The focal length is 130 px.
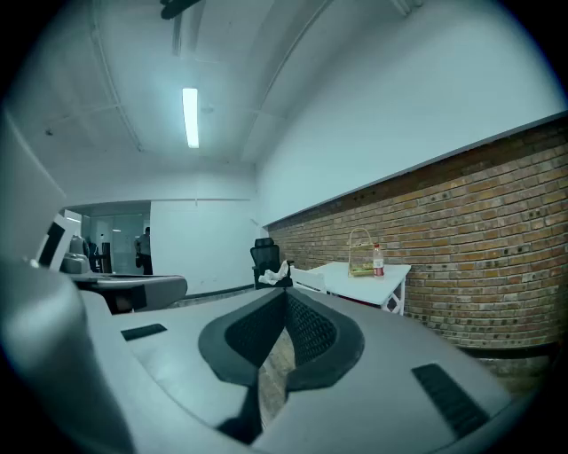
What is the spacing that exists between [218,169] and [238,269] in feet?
7.647

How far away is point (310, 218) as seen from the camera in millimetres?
1769

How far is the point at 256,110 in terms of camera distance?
164.6cm

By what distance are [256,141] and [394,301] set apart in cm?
314.2

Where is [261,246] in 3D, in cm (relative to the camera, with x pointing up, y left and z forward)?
(-37.4, 42.7, 228.0)

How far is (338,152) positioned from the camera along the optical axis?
1.134m

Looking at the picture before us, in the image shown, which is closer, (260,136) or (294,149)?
(294,149)

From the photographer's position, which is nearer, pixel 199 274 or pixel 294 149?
pixel 294 149

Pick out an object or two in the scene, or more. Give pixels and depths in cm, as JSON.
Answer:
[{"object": "table", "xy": [355, 285], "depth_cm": 70.2}, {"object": "office chair", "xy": [265, 262], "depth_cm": 218.1}]

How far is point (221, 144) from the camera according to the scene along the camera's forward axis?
8.024 feet

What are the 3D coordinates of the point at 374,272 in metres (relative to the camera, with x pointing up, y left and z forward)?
(-0.312, -0.577, 0.771)

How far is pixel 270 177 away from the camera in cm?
249.8

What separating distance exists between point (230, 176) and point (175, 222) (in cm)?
158.2

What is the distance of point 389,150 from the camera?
0.741 m

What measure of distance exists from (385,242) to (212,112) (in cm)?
285.3

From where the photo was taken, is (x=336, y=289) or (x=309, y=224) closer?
(x=336, y=289)

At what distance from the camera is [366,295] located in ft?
1.817

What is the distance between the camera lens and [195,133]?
5.414 feet
